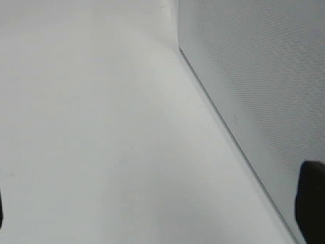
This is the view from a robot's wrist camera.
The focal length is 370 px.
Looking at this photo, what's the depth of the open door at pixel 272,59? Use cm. 30.2 centimetres
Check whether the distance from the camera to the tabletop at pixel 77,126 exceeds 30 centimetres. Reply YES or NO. YES
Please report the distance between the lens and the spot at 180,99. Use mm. 480 millimetres
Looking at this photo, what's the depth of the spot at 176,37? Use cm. 55.8 centimetres
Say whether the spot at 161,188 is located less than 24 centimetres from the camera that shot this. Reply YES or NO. NO
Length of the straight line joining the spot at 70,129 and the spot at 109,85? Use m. 0.086 metres
